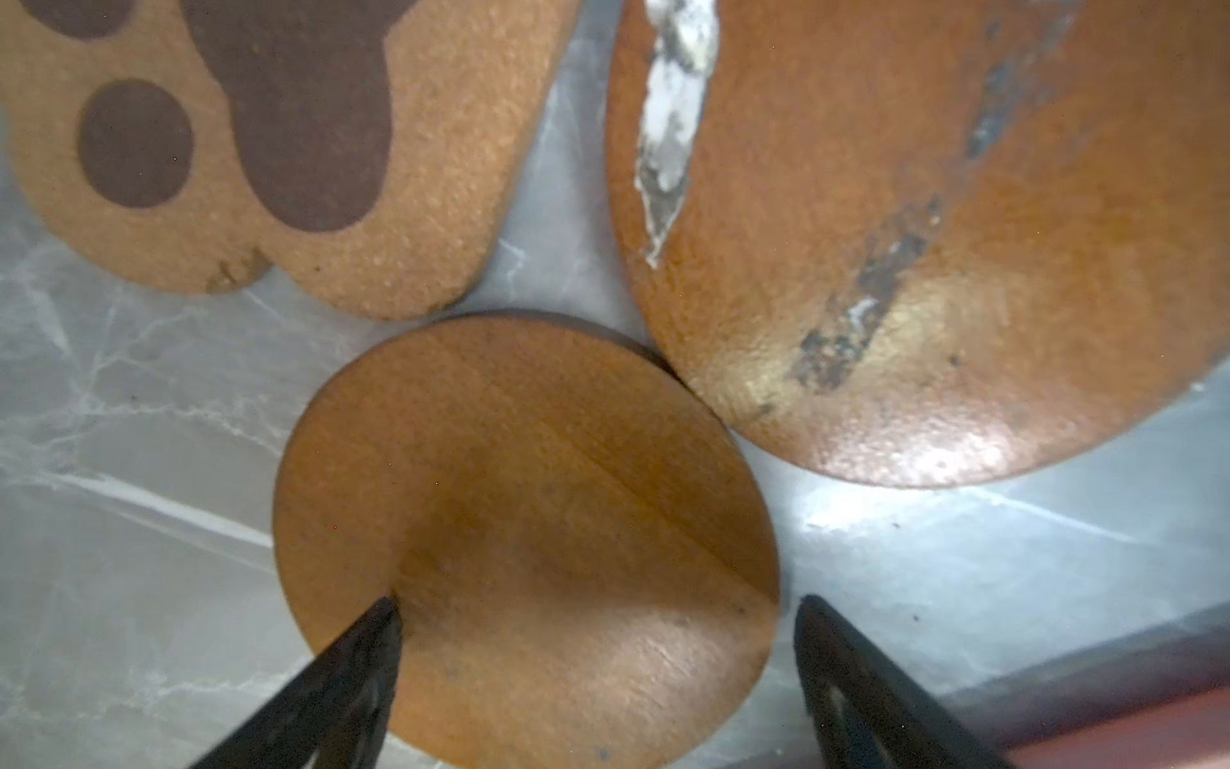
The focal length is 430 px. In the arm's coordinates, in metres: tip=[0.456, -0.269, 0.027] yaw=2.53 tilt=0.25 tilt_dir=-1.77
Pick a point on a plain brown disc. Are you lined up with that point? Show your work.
Plain brown disc: pixel (532, 520)
Going straight down, the gripper lands at: (596, 620)
Offset right in the image ≈ -0.013 m
Offset up in the image ≈ 0.022 m
Image right, in the arm's axes = (cos(yaw), sin(yaw)) = (cos(2.53), sin(2.53)) = (-0.819, 0.574)
Image up, in the arm's axes = (-sin(yaw), cos(yaw)) = (-0.574, -0.819)
Move = offset right * image right + offset up * image up = -0.013 * (-0.819, 0.574) + 0.022 * (-0.574, -0.819) = (-0.002, -0.025) m
Target = tip + move = (0.456, -0.269) + (-0.002, -0.025) = (0.454, -0.294) m
Length of the move = sqrt((-0.002)^2 + (-0.025)^2) = 0.025 m
Lined up (within 0.02 m)? 0.025 >= 0.02, so no
